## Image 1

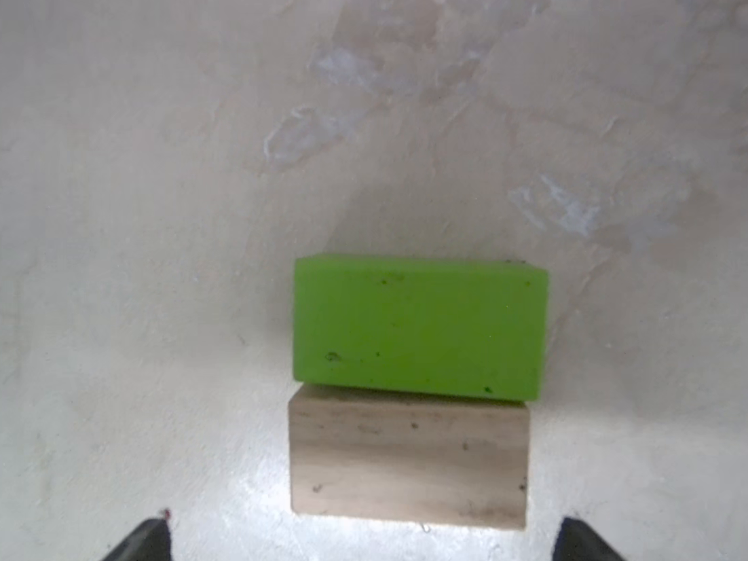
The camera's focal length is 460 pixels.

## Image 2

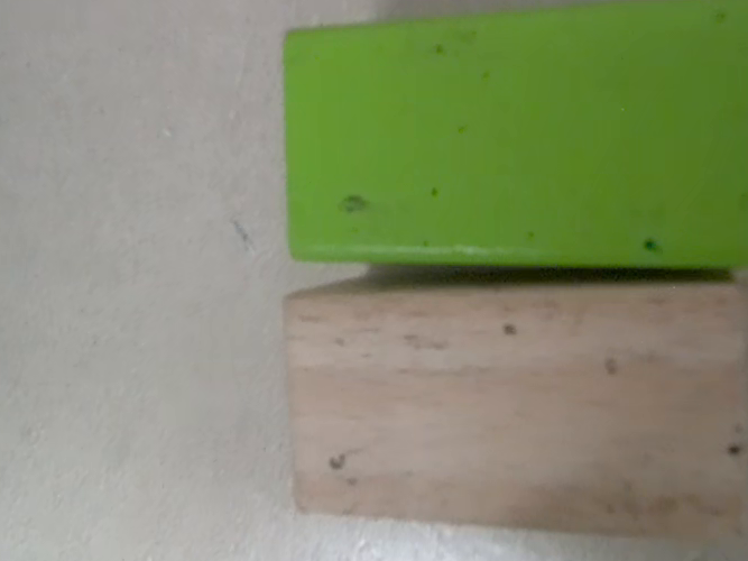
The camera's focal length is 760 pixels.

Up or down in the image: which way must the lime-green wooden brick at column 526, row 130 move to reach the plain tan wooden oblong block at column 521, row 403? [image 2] down
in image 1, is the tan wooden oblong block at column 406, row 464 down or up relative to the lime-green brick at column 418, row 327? down
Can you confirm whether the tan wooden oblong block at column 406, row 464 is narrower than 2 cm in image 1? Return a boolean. false
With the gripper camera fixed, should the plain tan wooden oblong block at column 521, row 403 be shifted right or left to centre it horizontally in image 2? left
